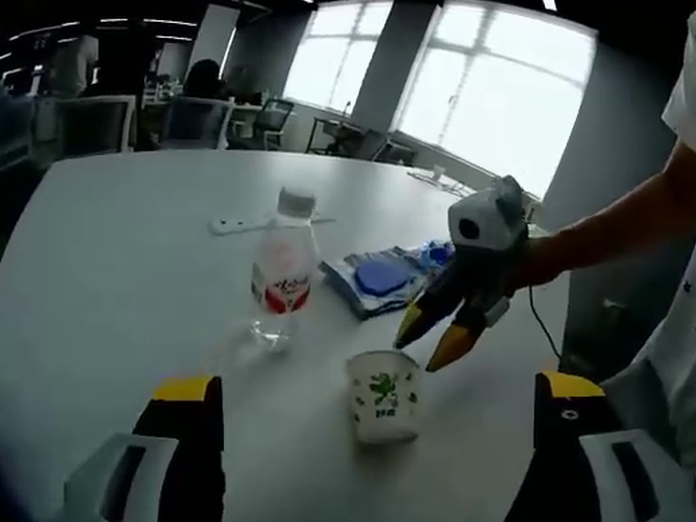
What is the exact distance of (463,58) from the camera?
7.060 ft

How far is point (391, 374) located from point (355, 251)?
1.116ft

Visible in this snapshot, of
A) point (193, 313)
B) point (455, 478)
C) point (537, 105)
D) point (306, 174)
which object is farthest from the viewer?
point (537, 105)

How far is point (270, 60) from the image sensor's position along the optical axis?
4.131 meters

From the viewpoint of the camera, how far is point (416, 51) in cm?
241.3

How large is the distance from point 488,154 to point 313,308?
251.5cm

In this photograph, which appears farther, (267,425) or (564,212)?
(564,212)

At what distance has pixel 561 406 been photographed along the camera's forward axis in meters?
0.067

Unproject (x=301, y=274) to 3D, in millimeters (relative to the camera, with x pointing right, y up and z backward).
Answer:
(-42, -12, -256)

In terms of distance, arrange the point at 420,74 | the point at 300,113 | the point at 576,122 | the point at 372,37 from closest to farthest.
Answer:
1. the point at 576,122
2. the point at 420,74
3. the point at 372,37
4. the point at 300,113

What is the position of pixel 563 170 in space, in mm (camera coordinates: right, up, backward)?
(1723, 735, -1738)

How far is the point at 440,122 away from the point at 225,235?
2.684 metres

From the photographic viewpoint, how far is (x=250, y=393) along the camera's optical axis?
24.4 centimetres

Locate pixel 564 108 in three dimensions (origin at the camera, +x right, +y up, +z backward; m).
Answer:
(1.802, 1.307, -1.636)

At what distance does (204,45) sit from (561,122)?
232.75 inches

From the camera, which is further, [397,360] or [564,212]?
[564,212]

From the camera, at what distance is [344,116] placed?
324.0cm

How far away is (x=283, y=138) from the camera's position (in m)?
3.537

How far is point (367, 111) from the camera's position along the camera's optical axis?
298.9 centimetres

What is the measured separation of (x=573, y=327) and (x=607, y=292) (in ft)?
1.433

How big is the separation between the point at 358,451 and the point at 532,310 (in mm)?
526

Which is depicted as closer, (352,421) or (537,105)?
(352,421)

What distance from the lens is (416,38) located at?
7.763ft
